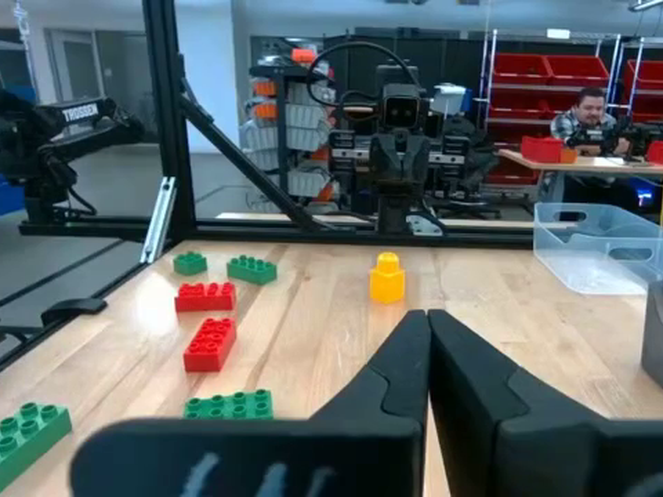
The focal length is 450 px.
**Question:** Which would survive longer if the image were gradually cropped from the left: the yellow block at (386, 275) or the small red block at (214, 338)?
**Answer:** the yellow block

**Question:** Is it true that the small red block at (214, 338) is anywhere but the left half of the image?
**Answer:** no

